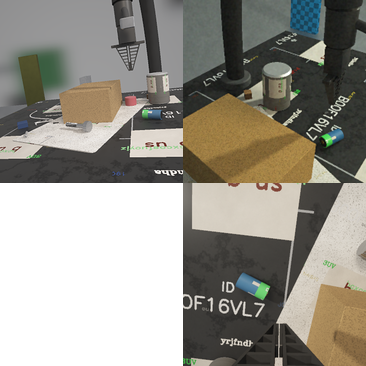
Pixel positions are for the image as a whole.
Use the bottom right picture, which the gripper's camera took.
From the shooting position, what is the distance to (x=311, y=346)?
0.23 meters

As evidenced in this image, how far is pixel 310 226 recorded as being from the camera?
228mm

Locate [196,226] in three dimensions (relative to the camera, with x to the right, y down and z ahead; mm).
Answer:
(-127, -79, 238)

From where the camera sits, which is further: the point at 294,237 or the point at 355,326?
the point at 294,237

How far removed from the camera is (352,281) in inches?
9.35

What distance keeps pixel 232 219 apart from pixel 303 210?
0.374 ft

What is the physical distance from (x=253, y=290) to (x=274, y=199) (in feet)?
0.48

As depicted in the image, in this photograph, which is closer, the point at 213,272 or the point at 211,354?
the point at 213,272

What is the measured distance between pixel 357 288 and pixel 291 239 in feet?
0.45

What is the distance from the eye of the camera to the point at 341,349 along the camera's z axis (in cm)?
15.5

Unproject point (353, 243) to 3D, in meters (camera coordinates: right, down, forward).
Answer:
(0.127, -0.049, 0.227)

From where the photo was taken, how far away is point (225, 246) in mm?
242

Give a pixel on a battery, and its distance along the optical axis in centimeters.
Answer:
(252, 286), 22.5 centimeters

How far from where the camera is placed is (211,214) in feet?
0.77

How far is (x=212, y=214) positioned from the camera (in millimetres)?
234

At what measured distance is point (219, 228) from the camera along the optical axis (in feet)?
0.78

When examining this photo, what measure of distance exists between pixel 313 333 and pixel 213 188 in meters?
0.28

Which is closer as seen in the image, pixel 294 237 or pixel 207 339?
pixel 294 237
